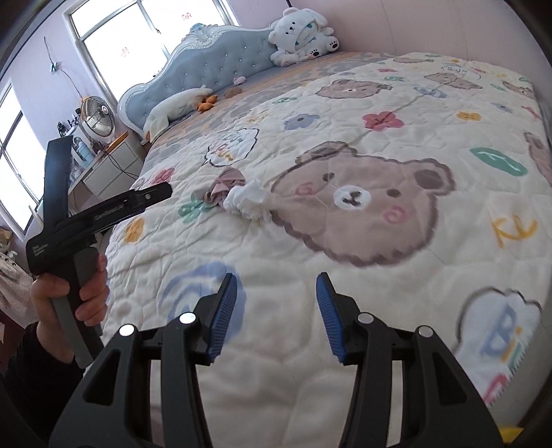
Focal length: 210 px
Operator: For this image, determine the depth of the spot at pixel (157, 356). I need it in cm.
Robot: 6.4 centimeters
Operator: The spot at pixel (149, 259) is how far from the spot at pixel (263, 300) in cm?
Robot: 21.1 centimeters
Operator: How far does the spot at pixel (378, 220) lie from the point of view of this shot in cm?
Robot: 19.5 centimeters
